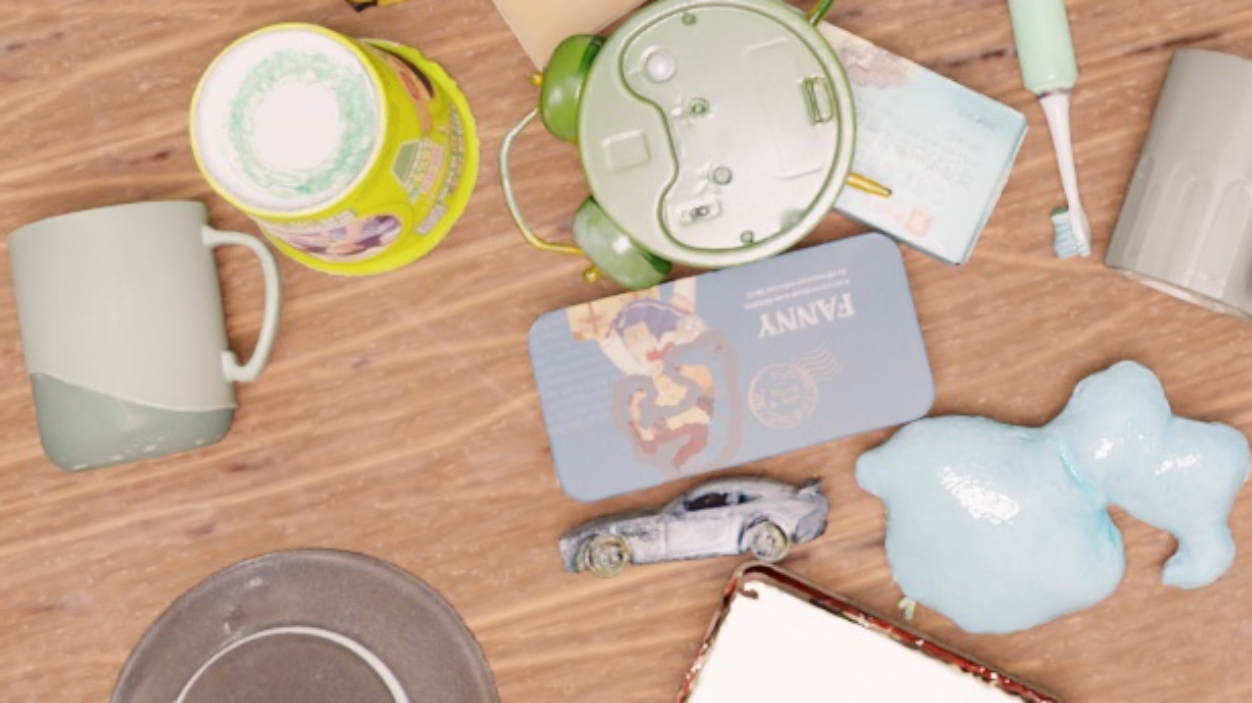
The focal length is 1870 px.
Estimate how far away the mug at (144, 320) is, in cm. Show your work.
Endpoints: (16, 317), (280, 317)
Real size ≈ 11.6 cm
Size in the image = 280 - 16 = 264 px
Depth = focal length · real size / size in the image = 1870 · 11.6 / 264 = 82.2 cm
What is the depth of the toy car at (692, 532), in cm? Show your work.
Endpoints: (559, 539), (827, 515)
Real size ≈ 11.8 cm
Size in the image = √((827 - 559)² + (539 - 515)²) = 269 px
Depth = focal length · real size / size in the image = 1870 · 11.8 / 269 = 82.0 cm
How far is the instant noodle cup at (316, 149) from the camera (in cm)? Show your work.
Endpoints: (191, 147), (478, 147)
Real size ≈ 12.5 cm
Size in the image = 478 - 191 = 287 px
Depth = focal length · real size / size in the image = 1870 · 12.5 / 287 = 81.4 cm
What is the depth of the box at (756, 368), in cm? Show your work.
Endpoints: (540, 411), (917, 319)
Real size ≈ 17.2 cm
Size in the image = √((917 - 540)² + (411 - 319)²) = 388 px
Depth = focal length · real size / size in the image = 1870 · 17.2 / 388 = 82.9 cm
